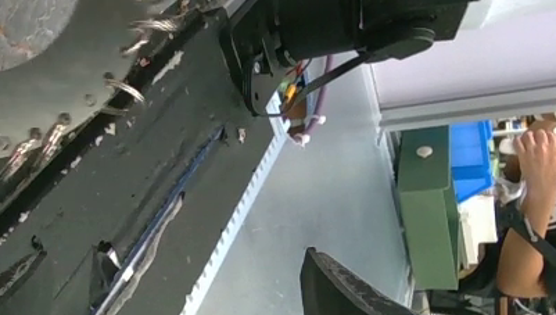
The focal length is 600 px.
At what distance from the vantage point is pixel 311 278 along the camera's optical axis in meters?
0.14

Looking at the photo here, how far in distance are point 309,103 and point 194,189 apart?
0.765 ft

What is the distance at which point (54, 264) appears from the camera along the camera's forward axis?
246 millimetres

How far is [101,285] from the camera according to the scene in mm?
272

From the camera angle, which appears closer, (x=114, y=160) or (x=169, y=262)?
(x=114, y=160)

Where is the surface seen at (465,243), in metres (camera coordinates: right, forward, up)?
(0.421, 1.442, -0.199)

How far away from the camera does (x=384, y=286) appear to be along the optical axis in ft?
2.63

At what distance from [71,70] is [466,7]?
0.935 ft

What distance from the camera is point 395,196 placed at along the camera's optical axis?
0.90 metres

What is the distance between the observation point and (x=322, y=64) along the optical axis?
628 mm

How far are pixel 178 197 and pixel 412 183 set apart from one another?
0.59 m

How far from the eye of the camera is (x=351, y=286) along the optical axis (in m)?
0.12

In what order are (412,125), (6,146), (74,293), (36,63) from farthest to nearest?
1. (412,125)
2. (74,293)
3. (36,63)
4. (6,146)

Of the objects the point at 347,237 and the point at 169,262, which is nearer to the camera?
the point at 169,262

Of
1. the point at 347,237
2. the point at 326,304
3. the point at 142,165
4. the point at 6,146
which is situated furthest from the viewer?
the point at 347,237

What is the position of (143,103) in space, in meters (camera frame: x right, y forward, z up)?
(-0.074, 0.325, 0.030)

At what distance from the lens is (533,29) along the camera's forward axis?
2.497ft

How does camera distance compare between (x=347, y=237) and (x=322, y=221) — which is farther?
(x=347, y=237)

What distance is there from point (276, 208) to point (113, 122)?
0.694 feet

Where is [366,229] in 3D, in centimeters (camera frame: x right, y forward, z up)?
(10.2, 73.5, -8.7)

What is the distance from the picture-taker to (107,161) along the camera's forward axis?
289mm

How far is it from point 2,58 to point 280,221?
29.5cm

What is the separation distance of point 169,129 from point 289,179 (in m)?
0.19
